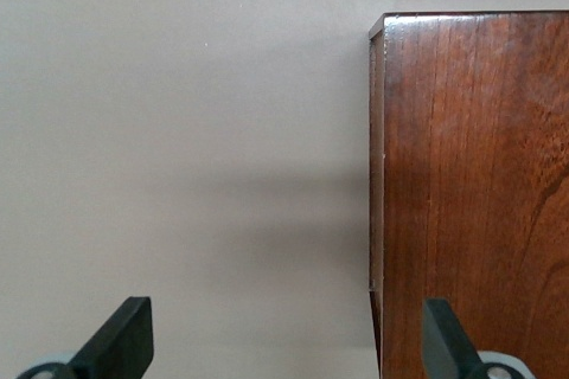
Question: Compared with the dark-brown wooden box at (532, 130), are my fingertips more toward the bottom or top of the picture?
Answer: The fingertips are nearer the bottom of the picture than the dark-brown wooden box at (532, 130).

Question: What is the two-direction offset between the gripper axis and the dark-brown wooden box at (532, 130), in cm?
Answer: Just 18.1 cm to the right and 4.8 cm up.

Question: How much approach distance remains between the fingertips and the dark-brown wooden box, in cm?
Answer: That'd be 20.3 cm.

